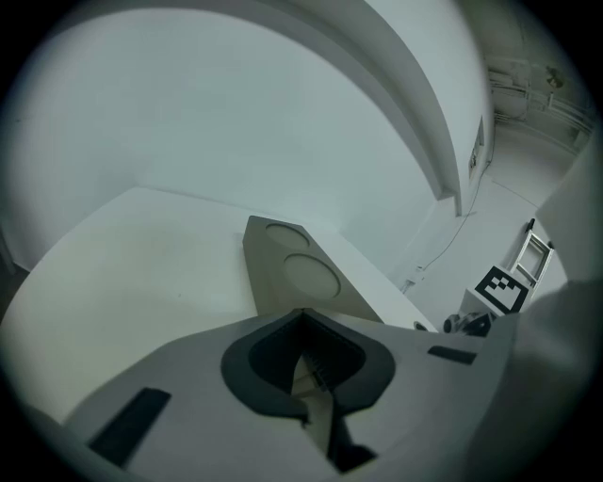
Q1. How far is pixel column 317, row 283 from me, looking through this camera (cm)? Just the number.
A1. 17.1

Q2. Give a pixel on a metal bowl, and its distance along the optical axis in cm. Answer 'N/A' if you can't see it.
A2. N/A

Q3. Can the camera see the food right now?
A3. no

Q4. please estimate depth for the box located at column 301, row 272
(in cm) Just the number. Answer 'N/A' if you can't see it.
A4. 17.9

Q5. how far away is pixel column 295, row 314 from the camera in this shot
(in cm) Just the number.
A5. 9.3

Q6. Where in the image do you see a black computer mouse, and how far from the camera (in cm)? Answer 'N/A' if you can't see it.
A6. N/A

